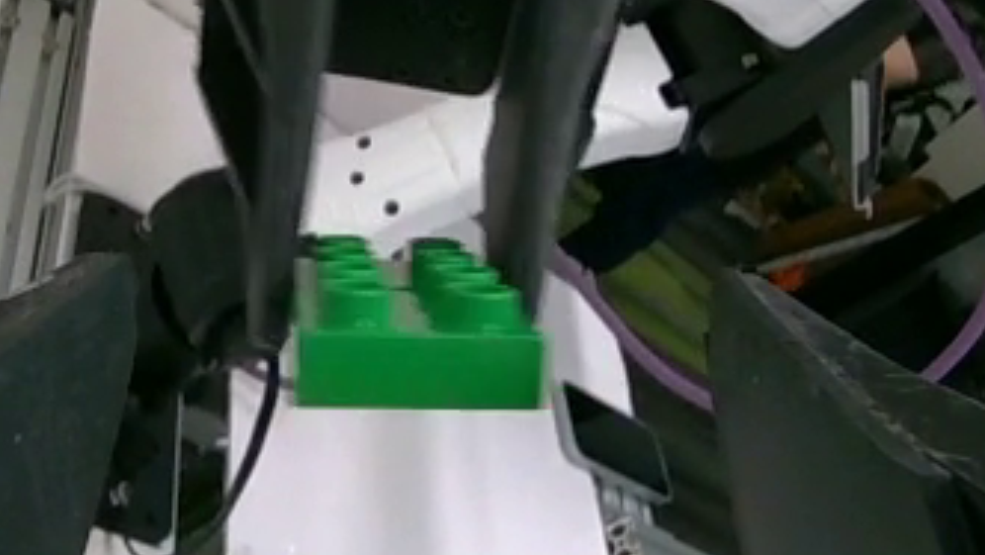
<question>How far would the fingers have to move in a straight line to touch the small green brick seen at [422, 333]?</question>
<answer>0.7 centimeters.</answer>
